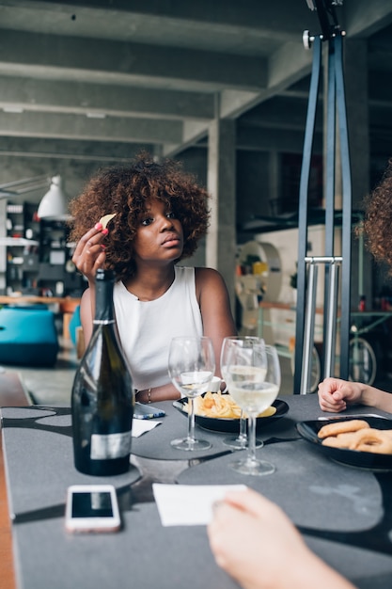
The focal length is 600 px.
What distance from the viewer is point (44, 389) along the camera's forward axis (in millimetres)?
6422

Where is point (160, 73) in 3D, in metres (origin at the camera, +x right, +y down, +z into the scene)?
(-0.47, -2.88, 7.85)

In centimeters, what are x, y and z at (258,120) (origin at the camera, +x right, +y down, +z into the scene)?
(112, -314, 1086)

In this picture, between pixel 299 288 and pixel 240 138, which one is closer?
pixel 299 288

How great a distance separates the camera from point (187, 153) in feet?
44.6

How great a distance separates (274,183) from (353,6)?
7721 mm

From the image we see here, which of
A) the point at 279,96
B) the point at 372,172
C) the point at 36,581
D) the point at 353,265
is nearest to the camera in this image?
the point at 36,581

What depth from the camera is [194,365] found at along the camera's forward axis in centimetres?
112

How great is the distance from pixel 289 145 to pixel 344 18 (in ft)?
20.1

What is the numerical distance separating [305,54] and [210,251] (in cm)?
408

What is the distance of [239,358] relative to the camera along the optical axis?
3.40ft

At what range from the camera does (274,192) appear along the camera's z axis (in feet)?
46.2

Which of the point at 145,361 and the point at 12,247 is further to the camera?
the point at 12,247

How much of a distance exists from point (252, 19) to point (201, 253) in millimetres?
9048

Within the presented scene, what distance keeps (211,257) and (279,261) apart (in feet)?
5.37

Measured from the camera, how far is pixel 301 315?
216cm

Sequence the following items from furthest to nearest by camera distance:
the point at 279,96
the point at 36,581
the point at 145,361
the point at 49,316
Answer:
1. the point at 279,96
2. the point at 49,316
3. the point at 145,361
4. the point at 36,581

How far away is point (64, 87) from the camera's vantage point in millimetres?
9234

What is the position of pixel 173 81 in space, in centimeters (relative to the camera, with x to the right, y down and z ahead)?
(-30, -287, 810)

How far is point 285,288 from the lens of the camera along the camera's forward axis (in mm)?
11086

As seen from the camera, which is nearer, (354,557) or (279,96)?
(354,557)

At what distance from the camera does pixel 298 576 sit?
2.00 ft

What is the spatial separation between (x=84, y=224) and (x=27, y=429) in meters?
1.11
